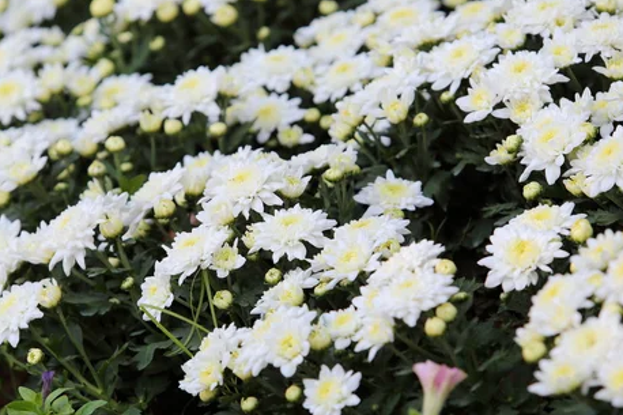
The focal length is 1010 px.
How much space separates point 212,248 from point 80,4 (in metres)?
3.04

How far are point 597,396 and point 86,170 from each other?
2.42m

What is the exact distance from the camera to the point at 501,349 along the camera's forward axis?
259 centimetres

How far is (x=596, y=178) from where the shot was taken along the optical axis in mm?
2737

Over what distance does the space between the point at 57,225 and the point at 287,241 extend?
78 centimetres

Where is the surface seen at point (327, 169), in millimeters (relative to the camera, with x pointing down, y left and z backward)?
(-123, -50, -3244)

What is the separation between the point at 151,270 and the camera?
322 centimetres

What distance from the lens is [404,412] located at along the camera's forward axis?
258 centimetres

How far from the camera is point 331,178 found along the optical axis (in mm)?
3107

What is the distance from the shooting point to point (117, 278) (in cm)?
328

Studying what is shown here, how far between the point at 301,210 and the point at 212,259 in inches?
11.6

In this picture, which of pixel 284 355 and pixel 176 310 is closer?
pixel 284 355

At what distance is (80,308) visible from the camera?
327cm

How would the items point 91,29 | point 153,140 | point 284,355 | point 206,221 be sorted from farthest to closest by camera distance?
1. point 91,29
2. point 153,140
3. point 206,221
4. point 284,355

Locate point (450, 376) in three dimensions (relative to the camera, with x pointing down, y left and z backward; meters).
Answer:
(0.39, -0.32, -2.32)

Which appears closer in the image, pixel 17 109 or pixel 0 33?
pixel 17 109

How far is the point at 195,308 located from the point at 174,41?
1.96m

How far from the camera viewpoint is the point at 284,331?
2.54m

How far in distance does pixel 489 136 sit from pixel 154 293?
1176mm

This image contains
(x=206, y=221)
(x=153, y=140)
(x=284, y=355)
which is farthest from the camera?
(x=153, y=140)

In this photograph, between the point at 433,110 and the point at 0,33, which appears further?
the point at 0,33

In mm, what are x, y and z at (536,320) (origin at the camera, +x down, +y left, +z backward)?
(262, -523, -2344)

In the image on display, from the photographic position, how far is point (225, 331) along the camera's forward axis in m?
2.75
